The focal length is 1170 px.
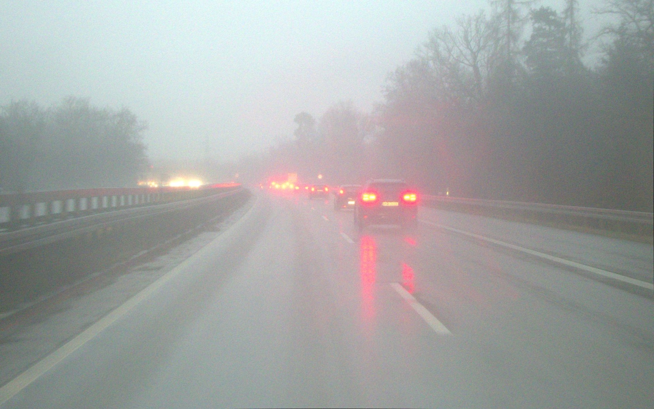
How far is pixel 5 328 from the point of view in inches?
451

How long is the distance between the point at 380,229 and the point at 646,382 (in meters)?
26.2

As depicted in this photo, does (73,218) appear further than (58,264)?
Yes

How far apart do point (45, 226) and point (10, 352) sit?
8.72 m

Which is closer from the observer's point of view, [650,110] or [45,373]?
[45,373]

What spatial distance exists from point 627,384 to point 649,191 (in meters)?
18.9

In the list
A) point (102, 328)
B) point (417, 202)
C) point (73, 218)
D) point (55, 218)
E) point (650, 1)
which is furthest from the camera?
point (417, 202)

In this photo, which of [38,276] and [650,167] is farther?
[650,167]

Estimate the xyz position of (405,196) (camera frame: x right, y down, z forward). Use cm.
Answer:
(242, -13, 3516)

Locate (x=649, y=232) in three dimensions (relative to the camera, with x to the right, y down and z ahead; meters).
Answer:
(7.57, 0.74, 27.22)

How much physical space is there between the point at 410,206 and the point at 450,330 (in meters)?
22.9

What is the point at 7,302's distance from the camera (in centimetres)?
1270

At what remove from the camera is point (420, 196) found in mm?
35087

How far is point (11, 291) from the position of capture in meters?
13.8

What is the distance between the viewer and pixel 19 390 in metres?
8.51

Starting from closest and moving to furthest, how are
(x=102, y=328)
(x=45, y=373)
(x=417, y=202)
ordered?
1. (x=45, y=373)
2. (x=102, y=328)
3. (x=417, y=202)

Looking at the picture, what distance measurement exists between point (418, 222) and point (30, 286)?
73.1ft

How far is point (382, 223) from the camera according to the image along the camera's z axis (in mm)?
35094

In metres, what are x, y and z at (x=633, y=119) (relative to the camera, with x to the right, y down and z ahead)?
(7.19, -1.88, 27.21)

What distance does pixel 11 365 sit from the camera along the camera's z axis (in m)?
9.35

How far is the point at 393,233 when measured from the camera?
3516cm

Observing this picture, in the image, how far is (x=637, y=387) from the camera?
8913 mm

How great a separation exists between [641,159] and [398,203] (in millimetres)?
9499
